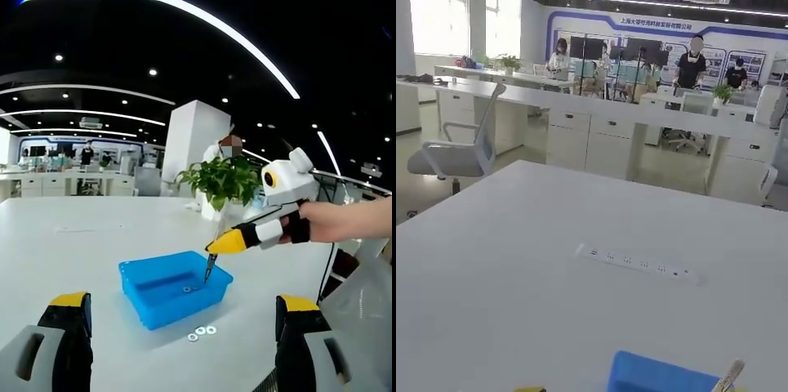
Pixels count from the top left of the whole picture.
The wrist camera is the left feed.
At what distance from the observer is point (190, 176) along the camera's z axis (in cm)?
82.4

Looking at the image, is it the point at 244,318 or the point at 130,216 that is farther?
the point at 130,216

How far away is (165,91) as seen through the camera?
295.8 cm

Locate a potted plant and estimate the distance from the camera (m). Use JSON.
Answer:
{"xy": [223, 181], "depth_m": 0.733}

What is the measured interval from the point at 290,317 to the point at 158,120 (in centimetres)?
513.0

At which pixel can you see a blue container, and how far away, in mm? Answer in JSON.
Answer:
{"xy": [174, 286], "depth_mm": 297}

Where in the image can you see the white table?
(37, 245)

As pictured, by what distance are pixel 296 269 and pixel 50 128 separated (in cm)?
598.4

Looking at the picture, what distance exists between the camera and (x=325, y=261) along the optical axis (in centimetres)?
50.0

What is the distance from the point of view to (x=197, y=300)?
0.227 meters

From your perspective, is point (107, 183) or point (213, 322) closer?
point (213, 322)

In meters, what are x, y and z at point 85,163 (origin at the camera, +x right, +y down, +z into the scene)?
(-3.076, -0.986, 4.068)

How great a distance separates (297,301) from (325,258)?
675mm

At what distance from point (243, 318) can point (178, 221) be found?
54.4 centimetres

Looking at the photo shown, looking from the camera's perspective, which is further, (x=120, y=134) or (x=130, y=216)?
(x=120, y=134)

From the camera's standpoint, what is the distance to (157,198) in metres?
1.182

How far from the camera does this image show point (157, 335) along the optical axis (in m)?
0.176

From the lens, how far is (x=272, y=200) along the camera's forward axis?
0.259 m

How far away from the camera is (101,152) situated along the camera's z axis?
4263 mm

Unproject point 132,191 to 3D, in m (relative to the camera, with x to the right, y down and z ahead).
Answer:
(-0.975, -0.081, 2.540)
